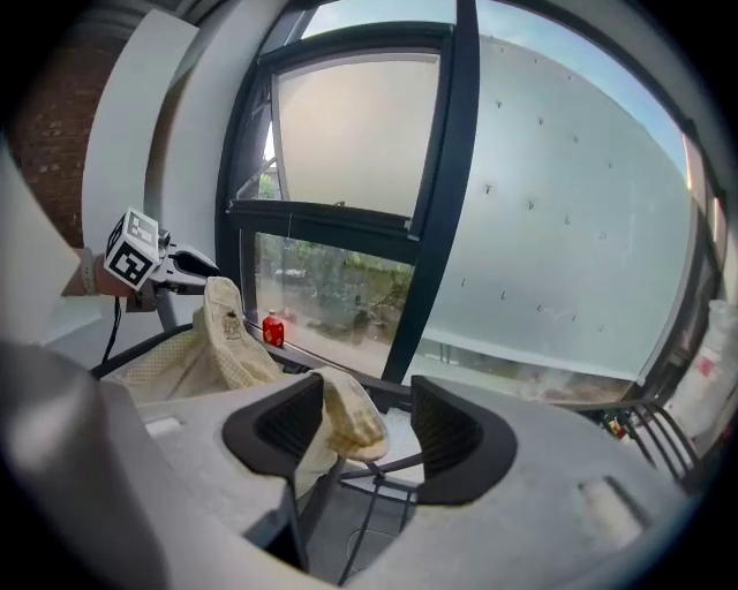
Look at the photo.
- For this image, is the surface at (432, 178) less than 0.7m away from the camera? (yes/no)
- Yes
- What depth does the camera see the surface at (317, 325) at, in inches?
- Roughly 31.2in
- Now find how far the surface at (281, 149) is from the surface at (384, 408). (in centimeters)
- Roughly 128.0cm
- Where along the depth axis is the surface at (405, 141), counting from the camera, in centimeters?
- Roughly 47.2cm
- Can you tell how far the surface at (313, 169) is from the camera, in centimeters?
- Roughly 61.1cm
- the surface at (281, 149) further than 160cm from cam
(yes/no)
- No
